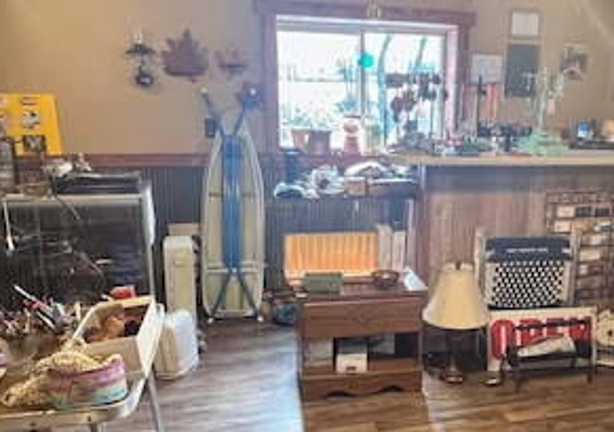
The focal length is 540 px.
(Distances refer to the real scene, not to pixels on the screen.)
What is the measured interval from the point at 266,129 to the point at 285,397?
2.06 meters

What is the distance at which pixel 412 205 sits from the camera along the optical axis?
3.05 meters

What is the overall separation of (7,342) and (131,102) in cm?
266

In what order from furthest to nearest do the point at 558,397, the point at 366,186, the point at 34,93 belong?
the point at 34,93
the point at 366,186
the point at 558,397

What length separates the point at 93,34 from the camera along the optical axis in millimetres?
3983

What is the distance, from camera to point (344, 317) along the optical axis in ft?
9.08

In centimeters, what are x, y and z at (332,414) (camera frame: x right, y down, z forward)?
(15, 93, 270)

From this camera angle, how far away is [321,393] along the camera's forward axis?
2.82 m

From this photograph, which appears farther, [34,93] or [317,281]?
[34,93]

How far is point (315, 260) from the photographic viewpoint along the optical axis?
3.28 m

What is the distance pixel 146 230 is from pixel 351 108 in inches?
73.8

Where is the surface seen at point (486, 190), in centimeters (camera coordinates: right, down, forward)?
(99, -14, 284)

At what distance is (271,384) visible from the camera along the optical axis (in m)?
3.03

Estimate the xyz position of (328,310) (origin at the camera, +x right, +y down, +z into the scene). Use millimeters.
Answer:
(134, 459, 2760)

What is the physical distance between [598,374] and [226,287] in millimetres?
2452

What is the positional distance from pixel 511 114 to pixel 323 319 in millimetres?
2674

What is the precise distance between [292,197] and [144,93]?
4.50 feet

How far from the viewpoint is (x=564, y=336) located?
2.83 m

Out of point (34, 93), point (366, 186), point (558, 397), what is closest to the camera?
point (558, 397)

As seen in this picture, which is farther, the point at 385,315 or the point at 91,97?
the point at 91,97

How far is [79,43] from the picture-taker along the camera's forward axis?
399cm

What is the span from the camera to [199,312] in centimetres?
406

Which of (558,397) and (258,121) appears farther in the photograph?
(258,121)
